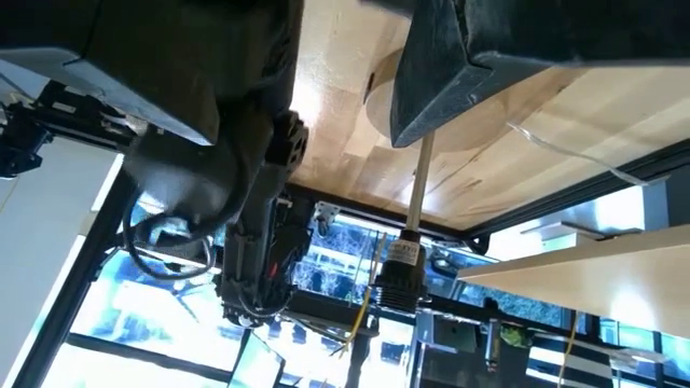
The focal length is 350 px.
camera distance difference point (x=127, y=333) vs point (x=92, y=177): 24.5in
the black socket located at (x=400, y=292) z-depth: 11.5in
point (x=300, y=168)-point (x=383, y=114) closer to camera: point (x=383, y=114)
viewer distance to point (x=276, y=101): 8.7in
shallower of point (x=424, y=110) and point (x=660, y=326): point (x=424, y=110)
